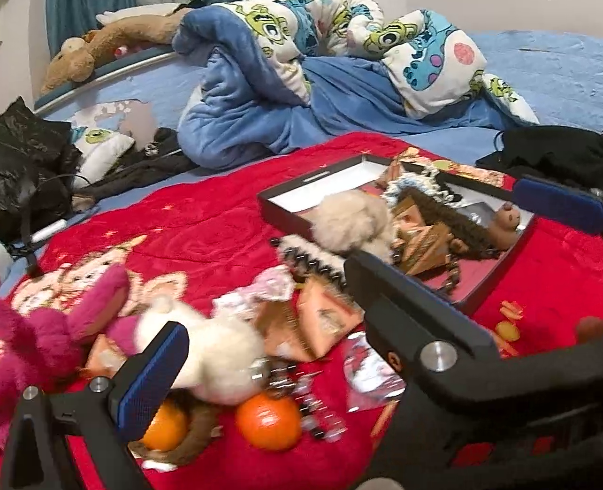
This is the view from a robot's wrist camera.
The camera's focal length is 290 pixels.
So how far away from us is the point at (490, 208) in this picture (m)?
That's 0.293 m.
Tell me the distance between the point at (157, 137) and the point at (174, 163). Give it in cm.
roughly 32.3 cm
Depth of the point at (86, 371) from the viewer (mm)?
Depth: 151 mm.
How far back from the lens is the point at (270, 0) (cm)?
68.5 cm from the camera.
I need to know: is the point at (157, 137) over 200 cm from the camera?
nope
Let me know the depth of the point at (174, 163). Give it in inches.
Roughly 32.9 in.
